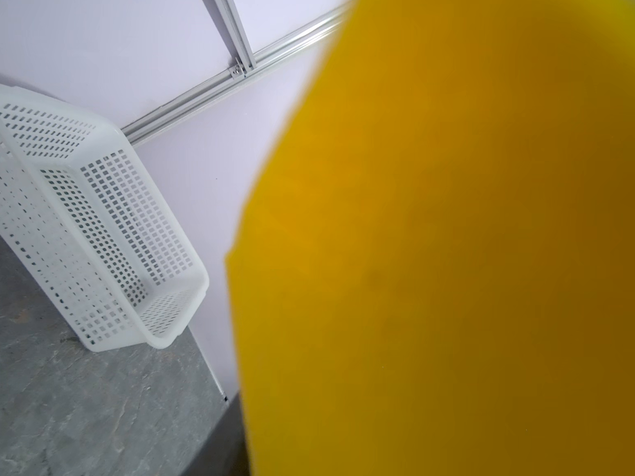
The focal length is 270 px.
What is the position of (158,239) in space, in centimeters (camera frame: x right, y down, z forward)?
(-32.1, 0.3, 55.1)

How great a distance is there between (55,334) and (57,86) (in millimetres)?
405

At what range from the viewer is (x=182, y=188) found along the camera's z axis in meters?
0.70

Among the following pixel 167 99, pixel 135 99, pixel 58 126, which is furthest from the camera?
pixel 167 99

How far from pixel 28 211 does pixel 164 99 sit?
443 mm

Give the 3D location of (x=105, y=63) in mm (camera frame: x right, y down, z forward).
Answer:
(-383, -294, 484)

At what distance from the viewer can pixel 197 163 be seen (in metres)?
0.69

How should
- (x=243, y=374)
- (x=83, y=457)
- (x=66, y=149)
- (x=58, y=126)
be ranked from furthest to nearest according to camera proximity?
(x=66, y=149)
(x=58, y=126)
(x=83, y=457)
(x=243, y=374)

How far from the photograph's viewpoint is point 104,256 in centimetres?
47.9

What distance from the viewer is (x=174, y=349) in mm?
551

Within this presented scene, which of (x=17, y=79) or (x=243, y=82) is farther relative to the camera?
(x=243, y=82)

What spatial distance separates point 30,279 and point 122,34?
0.39 metres

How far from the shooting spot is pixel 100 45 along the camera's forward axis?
44.9 centimetres

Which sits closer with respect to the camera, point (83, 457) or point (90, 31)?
point (83, 457)

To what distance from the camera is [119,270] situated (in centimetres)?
49.8

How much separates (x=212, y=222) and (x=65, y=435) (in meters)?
0.47

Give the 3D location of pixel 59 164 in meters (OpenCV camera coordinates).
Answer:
(-0.445, -0.119, 0.464)

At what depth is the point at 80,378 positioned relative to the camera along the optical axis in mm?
352

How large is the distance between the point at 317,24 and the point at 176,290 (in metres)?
0.66

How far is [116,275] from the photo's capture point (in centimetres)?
48.5

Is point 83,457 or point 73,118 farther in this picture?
point 73,118

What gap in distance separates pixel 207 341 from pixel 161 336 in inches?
12.87

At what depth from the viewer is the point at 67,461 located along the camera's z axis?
300mm
